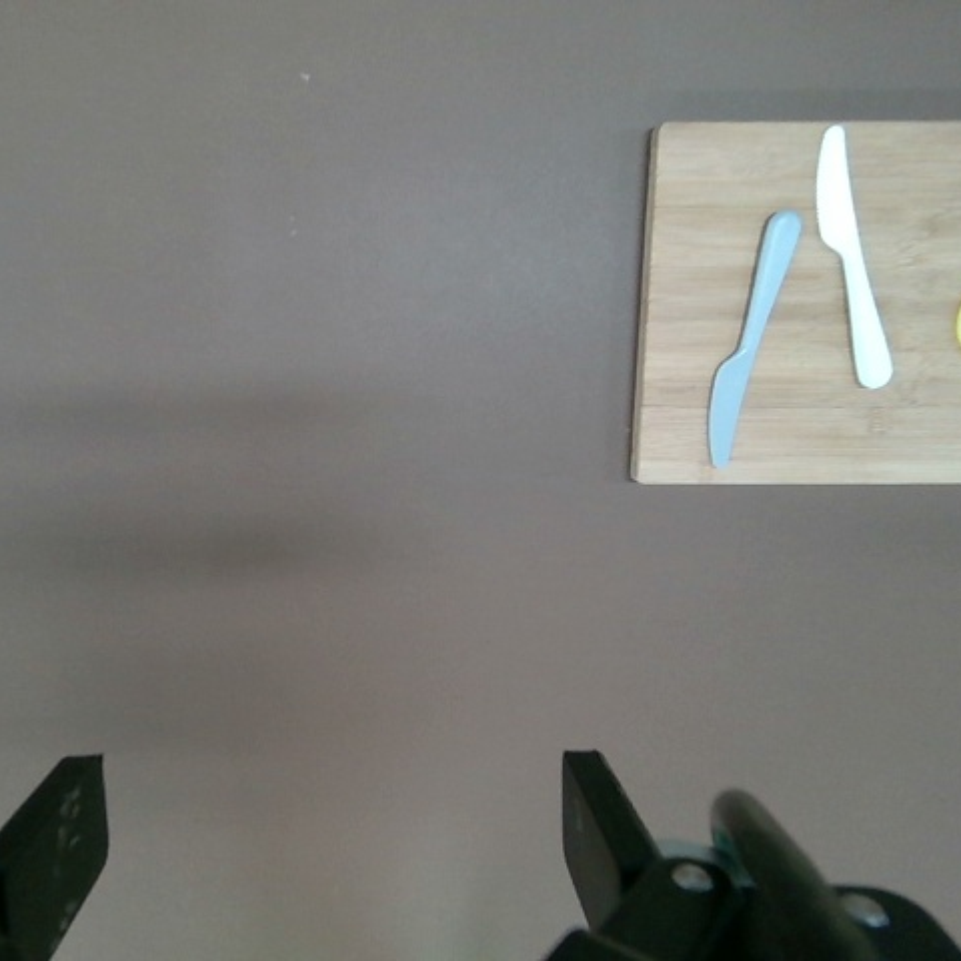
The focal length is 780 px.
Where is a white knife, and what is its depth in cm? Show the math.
Location: (835, 215)
Edge pixels: (822, 138), (874, 386)
Apparent span = sqrt((874 - 822)**2 + (386 - 138)**2) = 253 px
True span ~ 17.0 cm
Depth = focal length * true span / apparent span = 780 * 17.0 / 253 = 52.4 cm
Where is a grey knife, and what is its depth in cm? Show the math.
Location: (783, 229)
Edge pixels: (710, 454), (786, 211)
Apparent span = sqrt((786 - 710)**2 + (454 - 211)**2) = 255 px
True span ~ 16.7 cm
Depth = focal length * true span / apparent span = 780 * 16.7 / 255 = 51.1 cm
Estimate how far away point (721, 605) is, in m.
0.57
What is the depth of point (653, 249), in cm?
51.4
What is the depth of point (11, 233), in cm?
52.3
